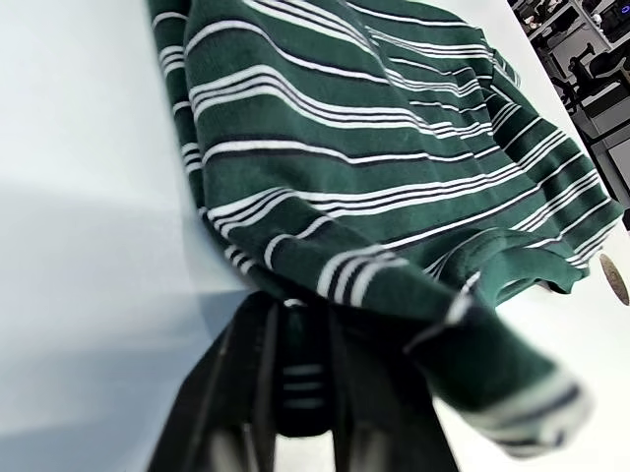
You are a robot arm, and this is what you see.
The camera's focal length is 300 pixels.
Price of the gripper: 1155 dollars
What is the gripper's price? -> The gripper's price is 1155 dollars.
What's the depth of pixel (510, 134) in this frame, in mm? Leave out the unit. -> 243
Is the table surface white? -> Yes, it is white
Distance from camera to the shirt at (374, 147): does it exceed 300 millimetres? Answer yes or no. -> no
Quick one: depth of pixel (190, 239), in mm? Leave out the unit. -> 101
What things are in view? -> Striped garment, white table, black gripper, background equipment
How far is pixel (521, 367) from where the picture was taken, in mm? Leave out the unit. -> 64
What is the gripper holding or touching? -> Green striped fabric
